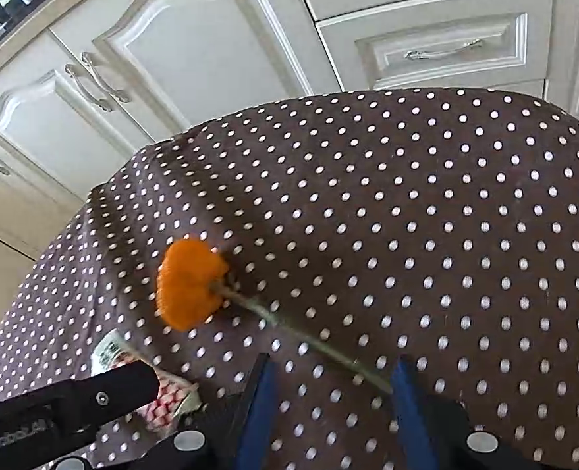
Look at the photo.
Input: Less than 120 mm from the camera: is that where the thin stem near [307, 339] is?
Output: Nope.
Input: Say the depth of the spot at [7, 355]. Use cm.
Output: About 25.5 cm.
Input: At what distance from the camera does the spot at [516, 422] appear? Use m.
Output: About 0.121 m.
